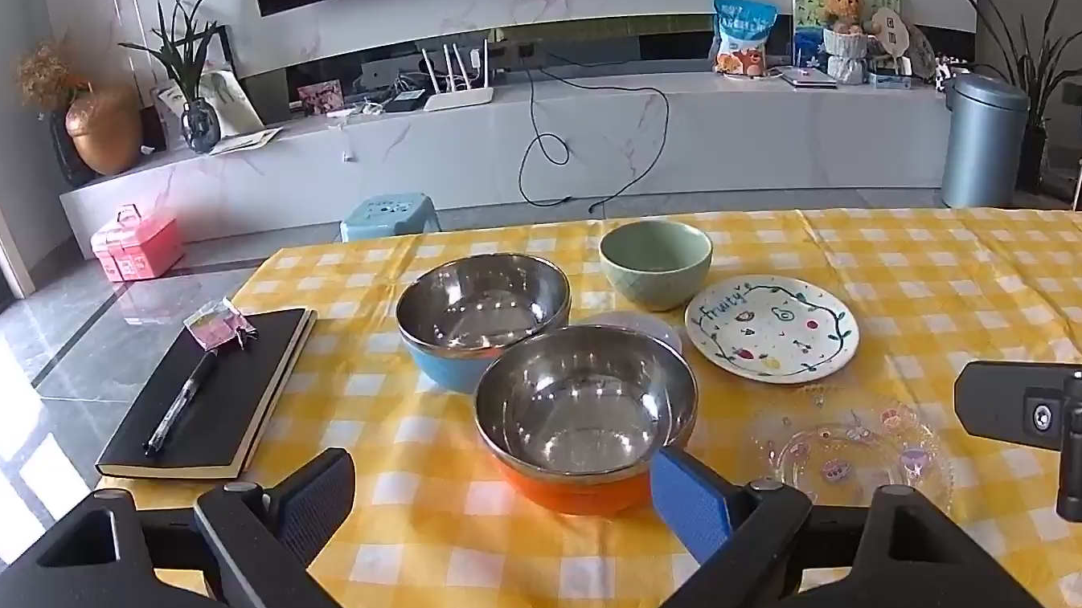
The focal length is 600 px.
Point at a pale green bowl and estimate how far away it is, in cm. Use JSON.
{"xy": [666, 255], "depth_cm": 52.0}
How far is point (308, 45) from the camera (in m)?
1.731
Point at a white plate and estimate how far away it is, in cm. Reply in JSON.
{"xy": [764, 327], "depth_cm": 44.7}
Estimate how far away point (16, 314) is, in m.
1.760
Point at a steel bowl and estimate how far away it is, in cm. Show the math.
Position in the image: (580, 407)
Edges: (479, 429), (695, 380)
Span in pixels = √((695 - 479)² + (429 - 380)²) = 221 px
True span ≈ 12.4 cm
Depth = focal length × true span / span in pixels = 600 × 12.4 / 221 = 33.7 cm
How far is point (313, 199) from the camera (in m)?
1.747
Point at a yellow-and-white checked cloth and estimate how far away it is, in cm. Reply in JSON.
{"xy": [438, 537], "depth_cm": 33.7}
